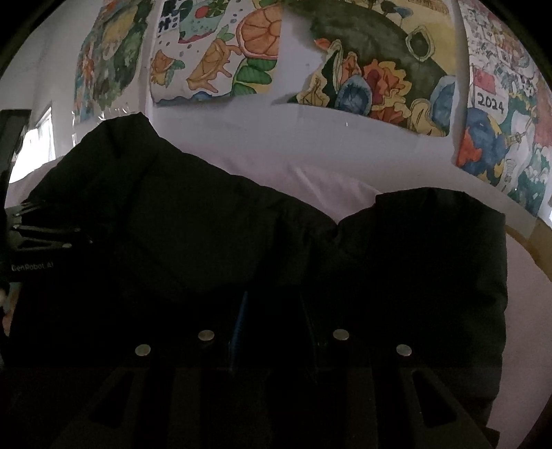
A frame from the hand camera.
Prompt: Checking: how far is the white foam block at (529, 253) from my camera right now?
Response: I don't see a white foam block.

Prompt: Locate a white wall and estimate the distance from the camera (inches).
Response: (311, 138), 10.5 in

